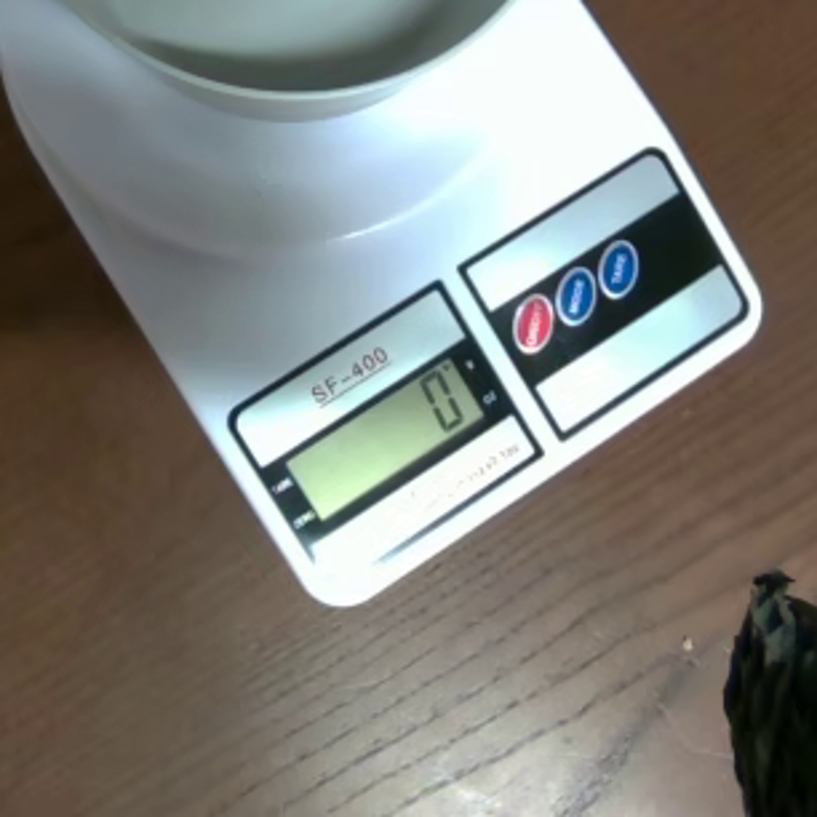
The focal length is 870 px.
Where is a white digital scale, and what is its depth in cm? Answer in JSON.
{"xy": [428, 279], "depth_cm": 23.2}
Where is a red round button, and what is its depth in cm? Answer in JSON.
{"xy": [535, 319], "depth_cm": 23.5}
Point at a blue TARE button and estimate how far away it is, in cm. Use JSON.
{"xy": [620, 265], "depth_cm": 23.9}
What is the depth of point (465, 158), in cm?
23.1
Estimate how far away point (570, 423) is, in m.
0.236
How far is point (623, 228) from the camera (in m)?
0.239
